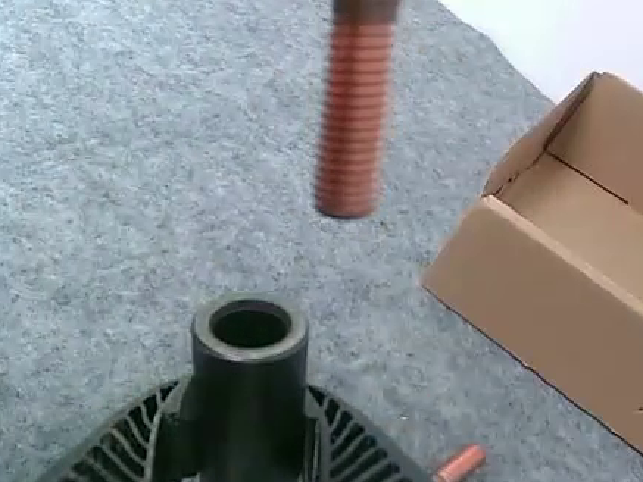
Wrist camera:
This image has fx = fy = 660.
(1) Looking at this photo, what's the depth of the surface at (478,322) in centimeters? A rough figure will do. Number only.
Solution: 34
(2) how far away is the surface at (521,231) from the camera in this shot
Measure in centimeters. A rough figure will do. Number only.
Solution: 30
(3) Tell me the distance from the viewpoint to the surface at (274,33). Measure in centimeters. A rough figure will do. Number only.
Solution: 47
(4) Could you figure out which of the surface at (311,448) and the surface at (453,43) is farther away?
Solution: surface at (453,43)
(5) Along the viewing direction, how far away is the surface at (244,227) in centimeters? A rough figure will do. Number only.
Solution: 34
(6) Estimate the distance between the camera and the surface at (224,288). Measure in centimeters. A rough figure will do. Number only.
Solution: 31
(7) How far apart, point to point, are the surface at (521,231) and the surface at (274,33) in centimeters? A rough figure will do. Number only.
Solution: 25
